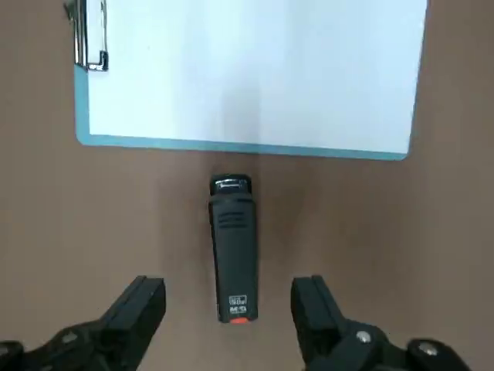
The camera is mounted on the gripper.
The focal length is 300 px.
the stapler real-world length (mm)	123
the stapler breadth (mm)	32
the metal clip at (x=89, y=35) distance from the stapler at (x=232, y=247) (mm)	214
